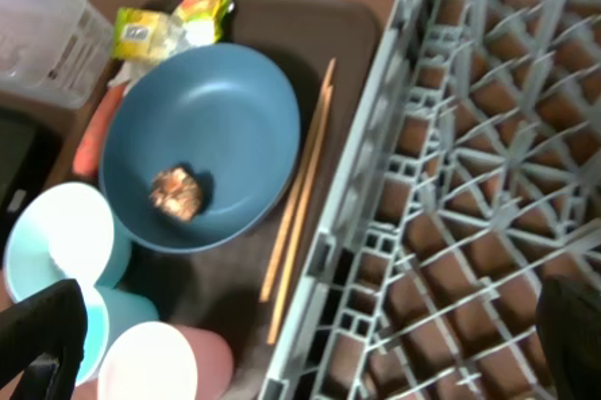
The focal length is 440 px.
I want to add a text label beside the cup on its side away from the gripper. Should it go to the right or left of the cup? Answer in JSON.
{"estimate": "left"}
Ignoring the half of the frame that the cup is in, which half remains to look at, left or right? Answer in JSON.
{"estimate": "right"}
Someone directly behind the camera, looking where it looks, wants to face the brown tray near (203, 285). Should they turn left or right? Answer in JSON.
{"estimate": "left"}
